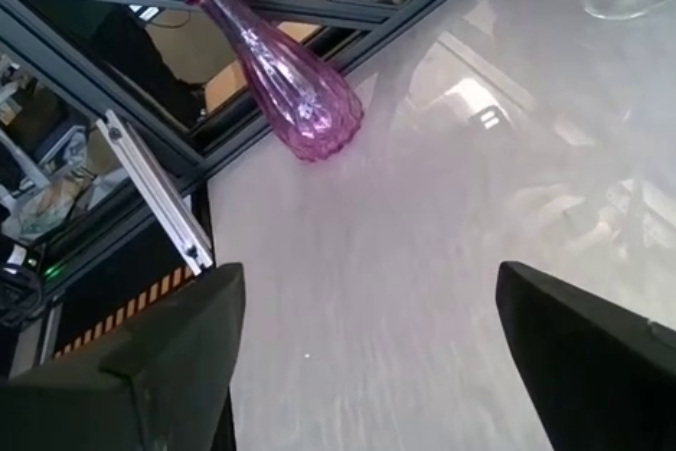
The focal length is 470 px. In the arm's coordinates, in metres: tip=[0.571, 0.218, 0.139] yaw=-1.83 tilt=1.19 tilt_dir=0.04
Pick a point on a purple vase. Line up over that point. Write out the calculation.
Purple vase: at (307, 100)
Where the gripper would land: (547, 428)
Offset right in the picture ~ -0.090 m
Offset up in the picture ~ 0.234 m
Picture right, in the arm's axes = (cos(yaw), sin(yaw)) = (cos(-1.83), sin(-1.83)) = (-0.256, -0.967)
Picture up, in the arm's axes = (-sin(yaw), cos(yaw)) = (0.967, -0.256)
Move = offset right * picture right + offset up * picture up = -0.090 * (-0.256, -0.967) + 0.234 * (0.967, -0.256) = (0.249, 0.027) m
New position = tip + move = (0.571, 0.218) + (0.249, 0.027) = (0.820, 0.245) m
Length of the move = sqrt(0.249**2 + 0.027**2) = 0.250 m
Lined up before moving (within 0.02 m)? 0.250 >= 0.02, so no
